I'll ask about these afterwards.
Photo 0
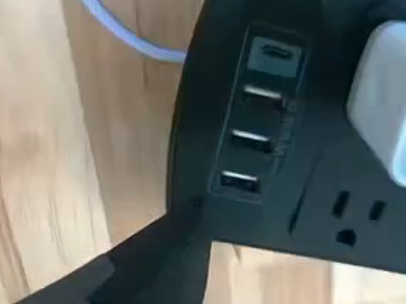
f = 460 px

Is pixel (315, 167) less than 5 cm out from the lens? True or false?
false
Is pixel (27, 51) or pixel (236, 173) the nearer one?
pixel (236, 173)
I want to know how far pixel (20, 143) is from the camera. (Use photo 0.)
~17.3 cm
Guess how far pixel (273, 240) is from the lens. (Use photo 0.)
~13.9 cm
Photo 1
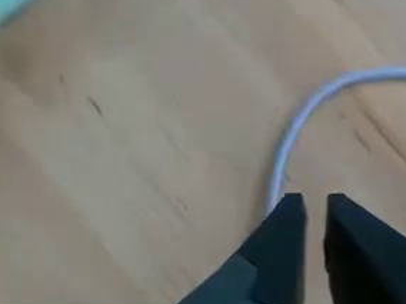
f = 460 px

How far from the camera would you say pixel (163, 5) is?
~19.0 cm
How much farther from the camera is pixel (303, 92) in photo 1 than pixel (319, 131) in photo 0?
5.6 cm
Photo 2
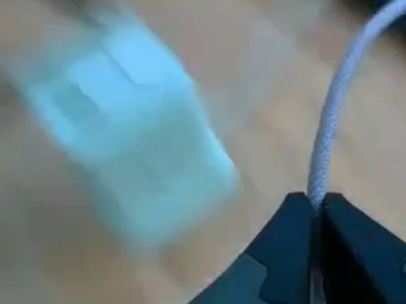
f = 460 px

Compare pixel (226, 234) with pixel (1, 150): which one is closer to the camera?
pixel (226, 234)
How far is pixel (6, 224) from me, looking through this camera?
~30.1 cm
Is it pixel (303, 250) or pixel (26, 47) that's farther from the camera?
pixel (26, 47)
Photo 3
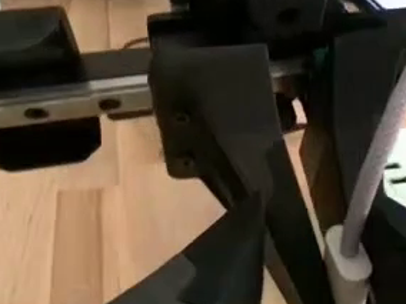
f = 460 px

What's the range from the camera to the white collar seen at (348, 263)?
~9.7 cm
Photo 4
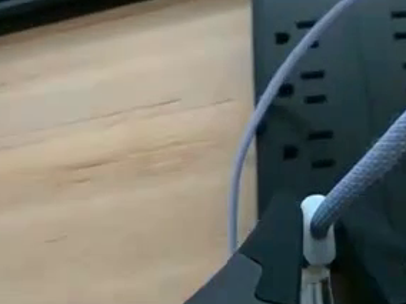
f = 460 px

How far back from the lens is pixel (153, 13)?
~31.2 cm
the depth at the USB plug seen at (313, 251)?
~9.2 cm
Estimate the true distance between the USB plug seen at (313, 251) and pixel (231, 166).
~14.4 cm
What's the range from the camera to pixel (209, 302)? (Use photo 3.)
~6.0 cm
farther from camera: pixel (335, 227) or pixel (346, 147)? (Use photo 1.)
pixel (346, 147)
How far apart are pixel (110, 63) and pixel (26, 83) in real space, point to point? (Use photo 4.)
~5.9 cm
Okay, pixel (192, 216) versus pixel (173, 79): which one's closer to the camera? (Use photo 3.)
pixel (173, 79)
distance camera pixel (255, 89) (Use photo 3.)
~11.7 cm
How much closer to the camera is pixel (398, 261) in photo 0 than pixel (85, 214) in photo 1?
4.3 cm
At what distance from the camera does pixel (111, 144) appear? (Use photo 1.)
~18.5 cm
